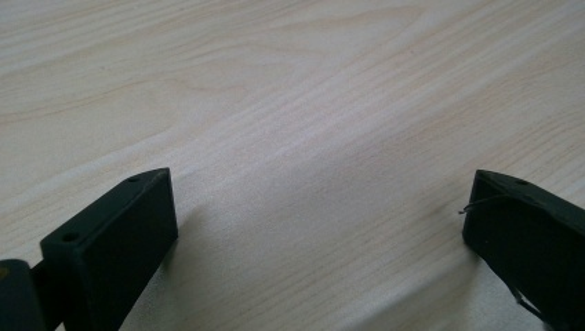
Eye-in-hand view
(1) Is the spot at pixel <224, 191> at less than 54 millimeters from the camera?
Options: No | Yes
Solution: No
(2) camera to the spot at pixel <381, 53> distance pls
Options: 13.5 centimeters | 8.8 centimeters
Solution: 13.5 centimeters
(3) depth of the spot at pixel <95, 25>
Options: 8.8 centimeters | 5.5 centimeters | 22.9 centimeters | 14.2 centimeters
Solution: 14.2 centimeters
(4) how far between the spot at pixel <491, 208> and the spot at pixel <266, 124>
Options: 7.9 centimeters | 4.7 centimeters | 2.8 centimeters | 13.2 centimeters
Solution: 7.9 centimeters
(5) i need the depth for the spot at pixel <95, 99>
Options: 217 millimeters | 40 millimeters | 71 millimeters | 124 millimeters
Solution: 124 millimeters
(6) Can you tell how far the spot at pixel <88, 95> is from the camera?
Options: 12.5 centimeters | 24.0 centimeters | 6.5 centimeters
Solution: 12.5 centimeters
